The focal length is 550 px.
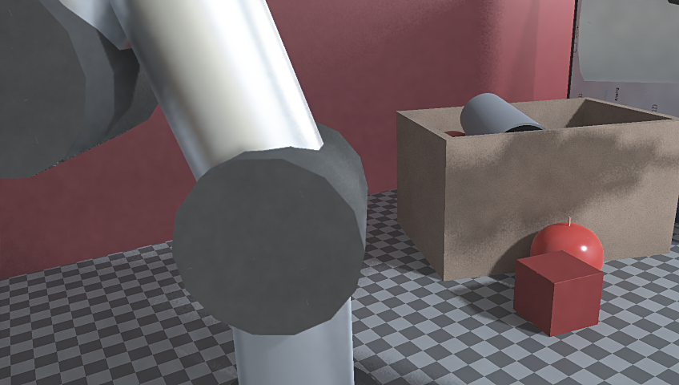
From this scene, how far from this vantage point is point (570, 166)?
0.630 metres

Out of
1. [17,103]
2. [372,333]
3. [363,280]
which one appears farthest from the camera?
[363,280]

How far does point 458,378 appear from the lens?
0.474 metres

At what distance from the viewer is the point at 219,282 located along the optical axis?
0.984 feet

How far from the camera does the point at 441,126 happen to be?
78.7cm

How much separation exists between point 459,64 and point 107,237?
76.8 centimetres

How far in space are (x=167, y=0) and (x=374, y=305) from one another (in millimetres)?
413

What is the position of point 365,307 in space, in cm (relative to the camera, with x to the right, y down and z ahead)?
(2.8, 12.5, 59.5)

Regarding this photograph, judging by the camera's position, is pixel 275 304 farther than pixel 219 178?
Yes

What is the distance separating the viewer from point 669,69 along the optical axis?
35.5 cm

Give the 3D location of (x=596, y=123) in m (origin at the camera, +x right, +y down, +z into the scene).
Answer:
(0.374, -0.099, 0.793)

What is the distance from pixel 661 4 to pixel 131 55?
325 millimetres

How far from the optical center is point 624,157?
0.639m

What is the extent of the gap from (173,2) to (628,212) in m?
0.596

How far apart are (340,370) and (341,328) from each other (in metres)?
0.030

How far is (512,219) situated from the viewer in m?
0.637

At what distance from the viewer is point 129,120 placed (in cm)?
35.1

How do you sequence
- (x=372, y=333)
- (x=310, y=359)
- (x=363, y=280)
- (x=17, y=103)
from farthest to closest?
(x=363, y=280) > (x=372, y=333) > (x=310, y=359) > (x=17, y=103)

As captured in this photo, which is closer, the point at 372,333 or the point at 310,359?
the point at 310,359

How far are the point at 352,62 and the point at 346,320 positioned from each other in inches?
29.49

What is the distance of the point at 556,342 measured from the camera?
0.518m

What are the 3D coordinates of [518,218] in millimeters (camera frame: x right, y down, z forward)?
(209, 30, 638)

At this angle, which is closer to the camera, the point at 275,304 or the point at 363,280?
the point at 275,304
